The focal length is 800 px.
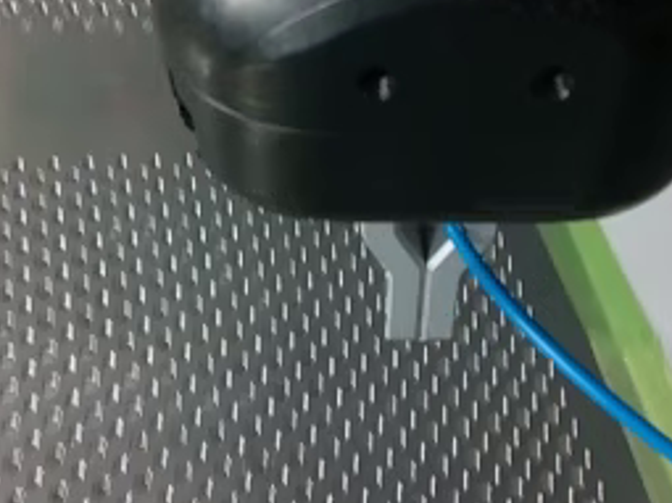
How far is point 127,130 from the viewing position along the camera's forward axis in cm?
52.6

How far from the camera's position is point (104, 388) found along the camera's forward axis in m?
0.428

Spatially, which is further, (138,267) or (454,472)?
(138,267)

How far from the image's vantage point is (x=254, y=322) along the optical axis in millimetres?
468

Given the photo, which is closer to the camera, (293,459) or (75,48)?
(293,459)

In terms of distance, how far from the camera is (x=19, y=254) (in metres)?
0.462

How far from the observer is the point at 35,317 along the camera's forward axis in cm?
44.3

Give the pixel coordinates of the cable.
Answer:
[588, 388]

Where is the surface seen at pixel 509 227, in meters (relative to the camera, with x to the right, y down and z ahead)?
(0.119, -0.016, 0.546)

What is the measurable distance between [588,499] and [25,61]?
1.468 feet

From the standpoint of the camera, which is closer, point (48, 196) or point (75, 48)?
point (48, 196)

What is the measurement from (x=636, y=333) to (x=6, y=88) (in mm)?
437

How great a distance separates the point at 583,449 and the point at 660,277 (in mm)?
154

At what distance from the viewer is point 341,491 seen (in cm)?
42.3

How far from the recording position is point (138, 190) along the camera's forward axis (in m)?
0.502

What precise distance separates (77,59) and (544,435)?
38.9cm

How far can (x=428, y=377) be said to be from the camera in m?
0.471

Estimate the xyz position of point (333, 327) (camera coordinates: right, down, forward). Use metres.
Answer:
(-0.002, 0.046, 0.477)
